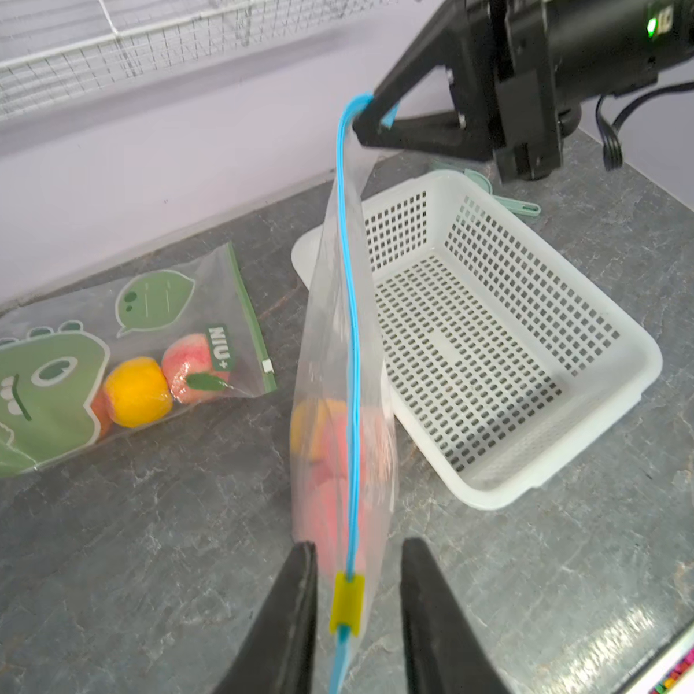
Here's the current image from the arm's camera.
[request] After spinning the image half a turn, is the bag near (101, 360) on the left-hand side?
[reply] no
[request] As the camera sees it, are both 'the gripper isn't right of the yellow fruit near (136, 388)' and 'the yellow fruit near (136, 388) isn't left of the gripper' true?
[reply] no
